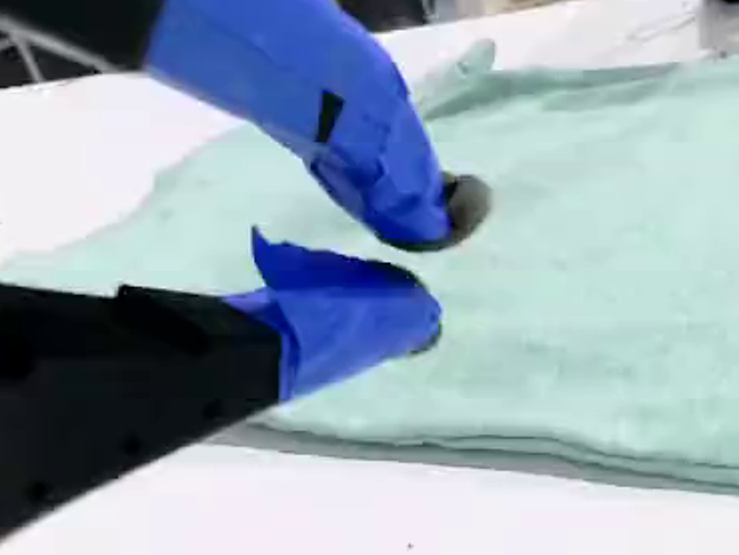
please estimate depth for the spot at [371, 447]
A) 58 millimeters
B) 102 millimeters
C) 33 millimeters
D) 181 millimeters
D) 181 millimeters
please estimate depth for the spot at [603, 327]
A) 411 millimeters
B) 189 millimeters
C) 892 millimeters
B) 189 millimeters
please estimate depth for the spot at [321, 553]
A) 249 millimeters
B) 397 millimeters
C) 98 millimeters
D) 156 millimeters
D) 156 millimeters
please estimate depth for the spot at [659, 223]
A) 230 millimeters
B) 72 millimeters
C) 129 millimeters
A) 230 millimeters
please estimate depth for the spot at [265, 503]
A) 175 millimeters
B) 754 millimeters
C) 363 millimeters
A) 175 millimeters
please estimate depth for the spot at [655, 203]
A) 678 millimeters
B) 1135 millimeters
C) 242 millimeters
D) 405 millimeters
C) 242 millimeters
